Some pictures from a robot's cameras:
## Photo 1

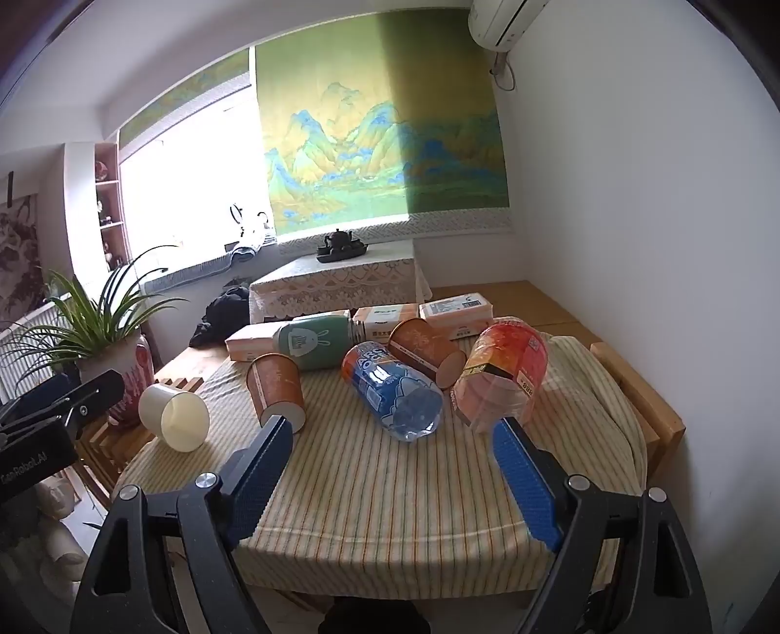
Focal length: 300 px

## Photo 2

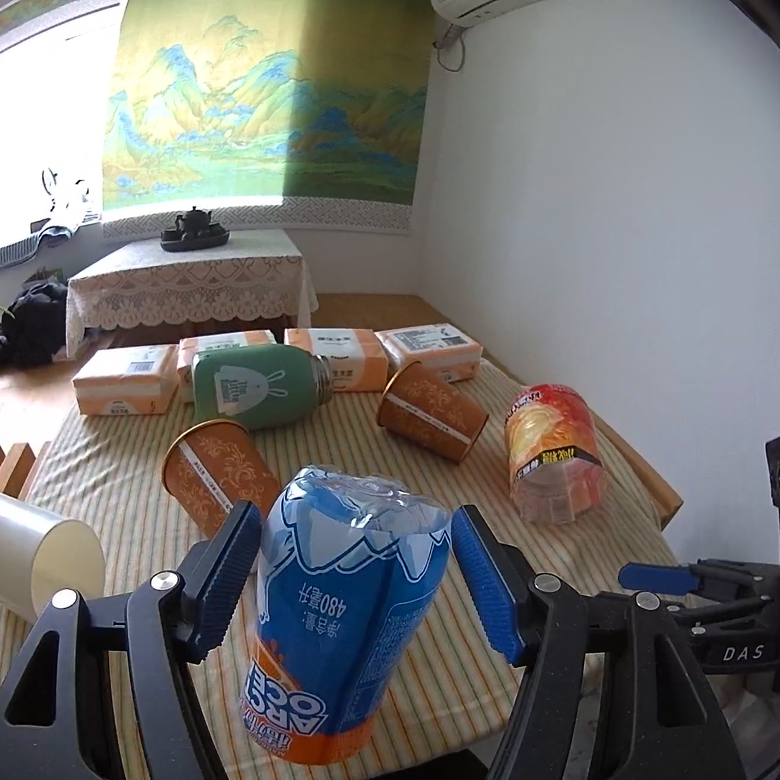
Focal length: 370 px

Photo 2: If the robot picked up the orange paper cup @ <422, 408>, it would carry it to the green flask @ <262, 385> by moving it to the left in the frame.
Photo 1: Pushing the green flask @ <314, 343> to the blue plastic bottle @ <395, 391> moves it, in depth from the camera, closer
